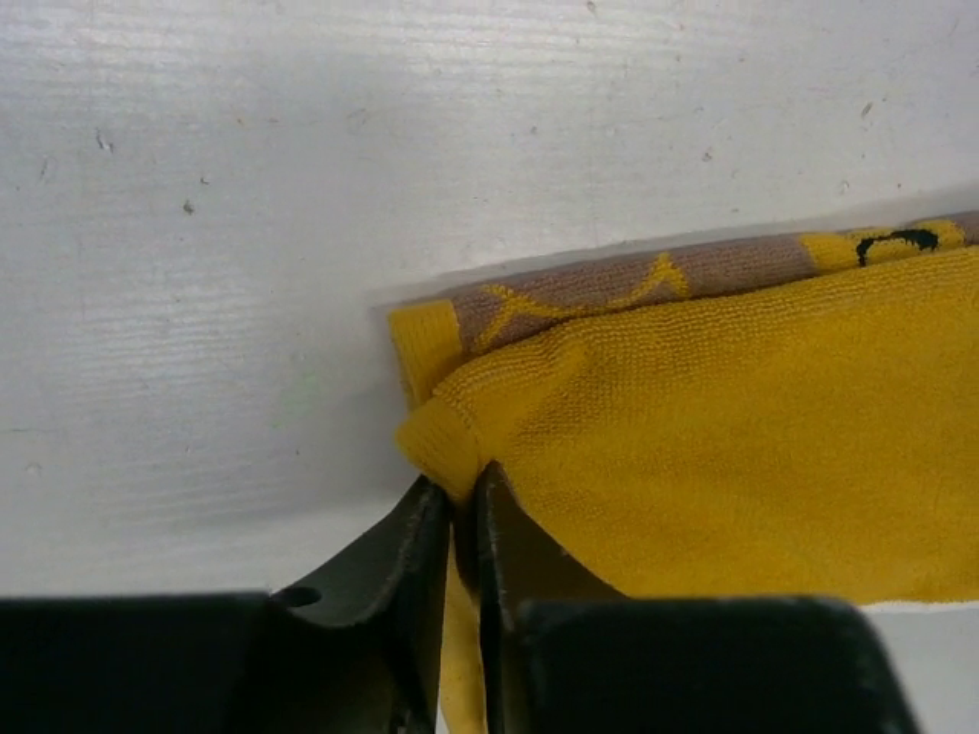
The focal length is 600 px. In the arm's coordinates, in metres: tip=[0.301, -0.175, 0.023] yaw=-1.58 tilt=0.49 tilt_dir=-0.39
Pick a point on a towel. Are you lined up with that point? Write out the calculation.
Towel: pixel (742, 416)
Spot straight below the gripper: (459, 446)
Offset right in the picture ≈ 0.076 m
Offset up in the picture ≈ 0.007 m
Picture right, in the arm's axes = (cos(yaw), sin(yaw)) = (cos(-1.58), sin(-1.58)) = (-0.009, -1.000)
Picture up, in the arm's axes = (-sin(yaw), cos(yaw)) = (1.000, -0.009)
Move = offset right * picture right + offset up * picture up = 0.076 * (-0.009, -1.000) + 0.007 * (1.000, -0.009) = (0.006, -0.076) m
Goal = tip + move = (0.301, -0.175) + (0.006, -0.076) = (0.307, -0.251) m
Distance to move = sqrt(0.006^2 + (-0.076)^2) = 0.076 m
Lined up (within 0.02 m)? 0.076 >= 0.02, so no
